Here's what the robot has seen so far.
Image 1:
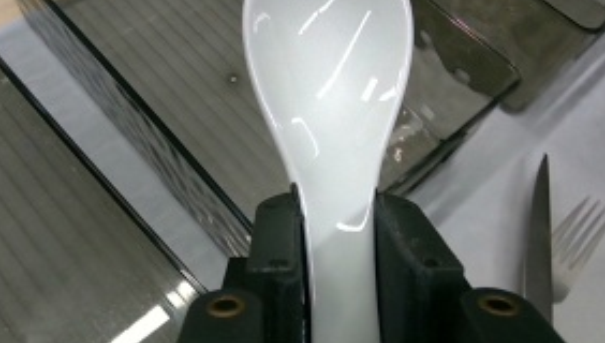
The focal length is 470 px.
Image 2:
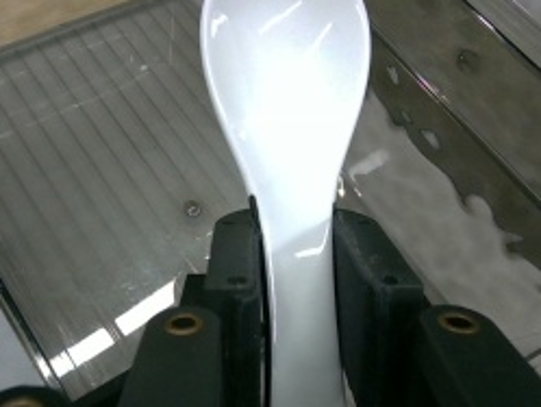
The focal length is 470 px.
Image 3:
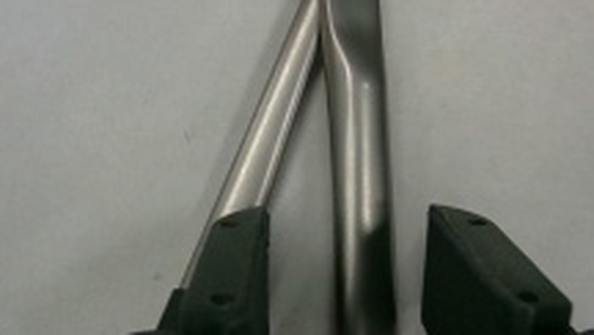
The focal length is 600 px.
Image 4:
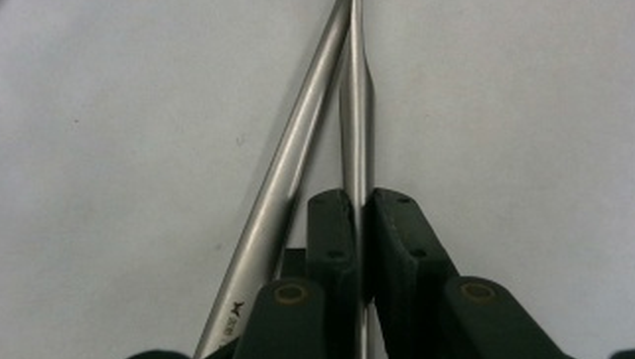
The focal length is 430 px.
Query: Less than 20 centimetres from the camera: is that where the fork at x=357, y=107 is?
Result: yes
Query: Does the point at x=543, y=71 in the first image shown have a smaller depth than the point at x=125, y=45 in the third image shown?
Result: no
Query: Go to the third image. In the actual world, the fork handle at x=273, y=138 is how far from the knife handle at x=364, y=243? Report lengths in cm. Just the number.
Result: 2.6
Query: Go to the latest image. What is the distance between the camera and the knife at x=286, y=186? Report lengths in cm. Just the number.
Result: 11.1
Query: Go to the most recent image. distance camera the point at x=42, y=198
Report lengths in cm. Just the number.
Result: 10.6
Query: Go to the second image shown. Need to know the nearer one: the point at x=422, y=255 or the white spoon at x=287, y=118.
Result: white spoon at x=287, y=118
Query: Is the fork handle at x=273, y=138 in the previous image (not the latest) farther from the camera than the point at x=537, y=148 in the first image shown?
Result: no
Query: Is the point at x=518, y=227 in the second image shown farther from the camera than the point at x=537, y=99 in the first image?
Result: no
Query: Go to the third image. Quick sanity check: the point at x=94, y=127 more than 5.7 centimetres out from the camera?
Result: yes
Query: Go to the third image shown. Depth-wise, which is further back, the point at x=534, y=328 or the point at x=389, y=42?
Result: point at x=389, y=42
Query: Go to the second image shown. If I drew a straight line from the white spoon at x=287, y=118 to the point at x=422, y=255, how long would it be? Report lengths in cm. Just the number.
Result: 15.2
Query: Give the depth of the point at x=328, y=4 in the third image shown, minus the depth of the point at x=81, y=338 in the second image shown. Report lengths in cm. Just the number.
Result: -6.4
